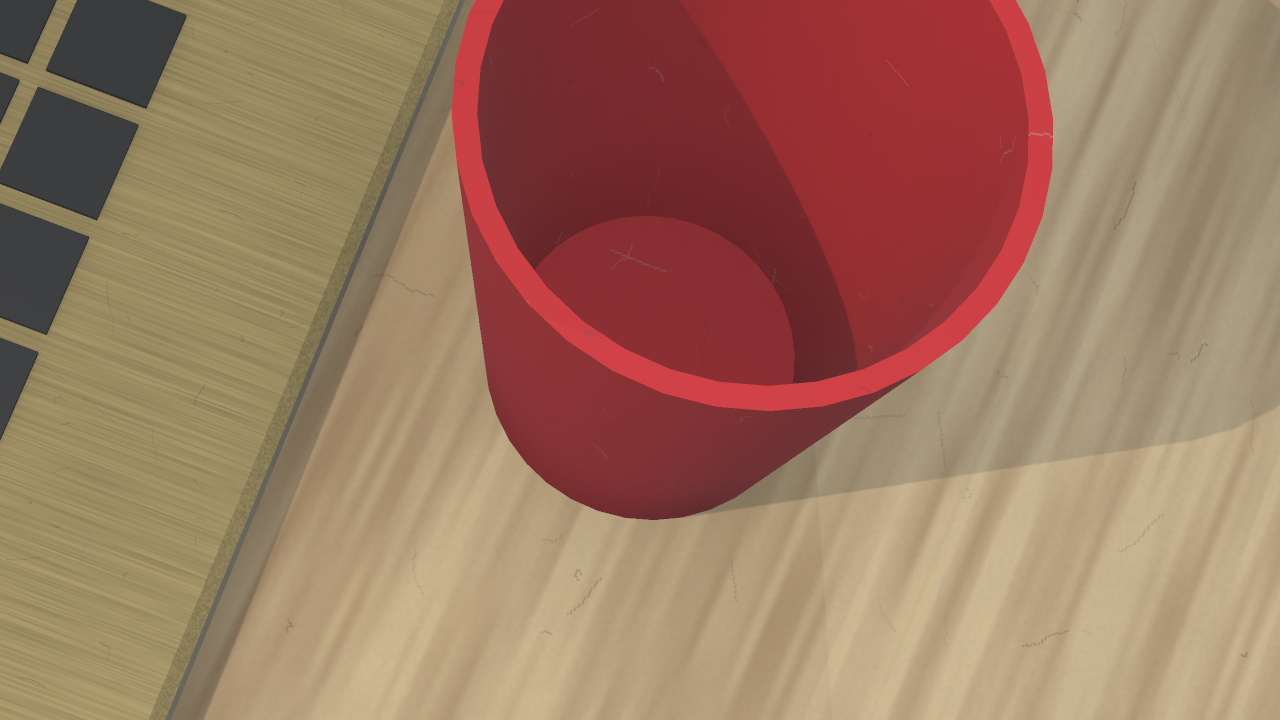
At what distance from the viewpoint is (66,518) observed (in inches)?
16.29

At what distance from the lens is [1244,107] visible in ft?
1.527

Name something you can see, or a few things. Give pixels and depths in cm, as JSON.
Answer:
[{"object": "cup", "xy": [733, 222], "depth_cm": 43.9}]

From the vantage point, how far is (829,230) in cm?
41.6

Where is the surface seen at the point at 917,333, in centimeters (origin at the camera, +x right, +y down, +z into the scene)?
(3.5, -0.3, 35.7)

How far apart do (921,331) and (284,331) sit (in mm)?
112

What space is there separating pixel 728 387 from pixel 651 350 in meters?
0.110

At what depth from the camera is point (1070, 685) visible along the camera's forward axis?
43.6cm

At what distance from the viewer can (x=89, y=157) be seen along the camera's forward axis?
0.427 metres

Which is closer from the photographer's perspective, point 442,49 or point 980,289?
point 980,289

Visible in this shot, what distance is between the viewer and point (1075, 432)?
44.7 centimetres

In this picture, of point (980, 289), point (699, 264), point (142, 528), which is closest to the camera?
point (980, 289)

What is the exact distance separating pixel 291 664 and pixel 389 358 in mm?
49

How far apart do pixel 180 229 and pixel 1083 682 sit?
0.152 m

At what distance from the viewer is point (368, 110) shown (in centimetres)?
43.5

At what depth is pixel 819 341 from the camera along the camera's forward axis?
427 mm

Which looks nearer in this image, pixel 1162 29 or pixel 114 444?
pixel 114 444

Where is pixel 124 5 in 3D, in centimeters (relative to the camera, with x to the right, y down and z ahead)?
(-7.8, -5.4, 43.4)
